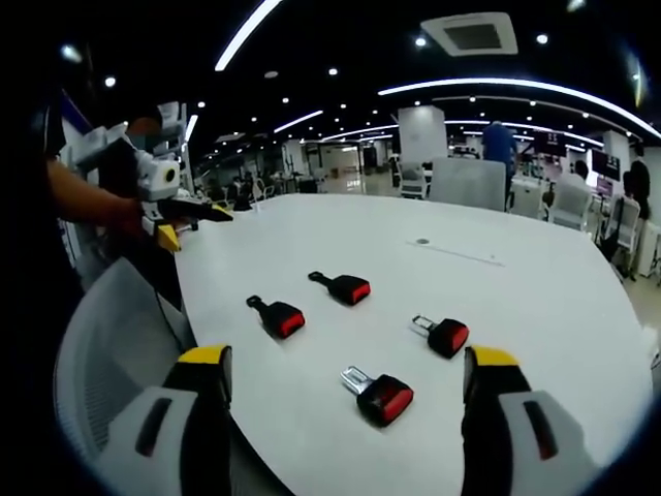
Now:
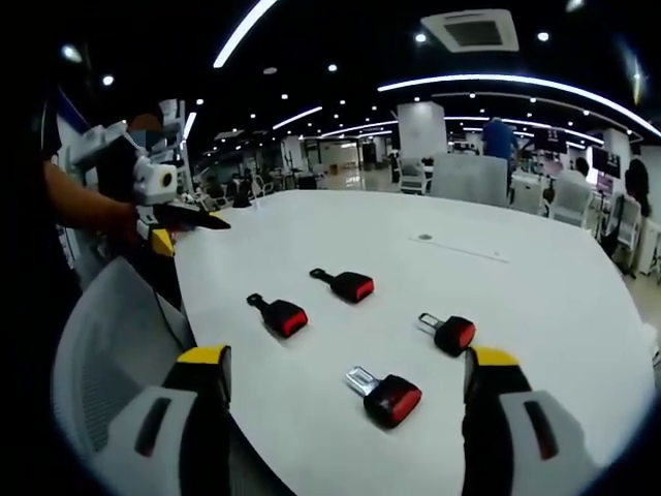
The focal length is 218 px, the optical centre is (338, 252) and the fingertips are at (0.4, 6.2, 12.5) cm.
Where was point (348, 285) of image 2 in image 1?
[345, 288]
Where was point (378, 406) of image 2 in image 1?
[371, 405]
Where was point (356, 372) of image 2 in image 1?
[351, 372]
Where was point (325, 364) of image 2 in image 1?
[321, 364]
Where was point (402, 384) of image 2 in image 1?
[394, 384]
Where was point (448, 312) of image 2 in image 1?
[442, 315]
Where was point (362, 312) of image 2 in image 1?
[358, 314]
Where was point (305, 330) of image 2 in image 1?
[302, 331]
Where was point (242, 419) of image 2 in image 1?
[241, 419]
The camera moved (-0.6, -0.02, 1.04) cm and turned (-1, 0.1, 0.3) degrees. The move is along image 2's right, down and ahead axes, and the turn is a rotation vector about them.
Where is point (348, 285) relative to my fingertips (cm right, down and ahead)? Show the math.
Match in image 1: (345, 288)
Lens distortion: small
With the camera's turn undone = (345, 288) rotated by (1, -0.1, -0.3) degrees = (345, 284)
Disparity in x = 345 − 348 = -3 px, too small to triangulate
Depth ≈ 37.4 cm
Right of the camera = (x − centre x) × depth / focal length = (348 − 338) × 37.4 / 218 = 1.7 cm
Down from the camera = (y − centre y) × depth / focal length = (285 − 252) × 37.4 / 218 = 5.7 cm
From the fingertips = (right, down, depth) − fingertips = (1.7, 5.7, 37.4) − (0.4, 6.2, 12.5) = (1.3, -0.5, 24.9) cm
Is that point where the fingertips would close? no
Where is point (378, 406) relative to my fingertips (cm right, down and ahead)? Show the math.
Match in image 1: (371, 405)
Lens distortion: too large to triangulate
Depth ≈ 17.3 cm
Right of the camera ≈ 4.0 cm
Down from the camera ≈ 15.1 cm
From the fingertips = (right, down, depth) − fingertips = (4.0, 15.1, 17.3) − (0.4, 6.2, 12.5) = (3.6, 8.9, 4.8) cm
Is that point where the fingertips would close? no
